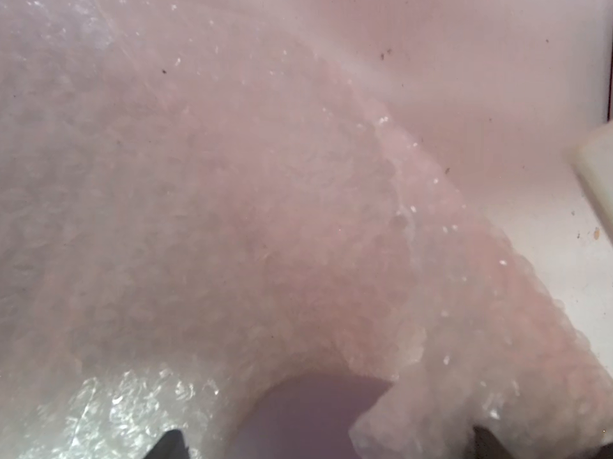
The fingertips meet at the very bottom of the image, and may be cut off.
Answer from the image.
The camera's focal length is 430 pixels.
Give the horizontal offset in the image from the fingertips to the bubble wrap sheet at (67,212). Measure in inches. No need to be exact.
3 in to the left
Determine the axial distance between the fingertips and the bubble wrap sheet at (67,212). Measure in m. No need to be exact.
0.06 m
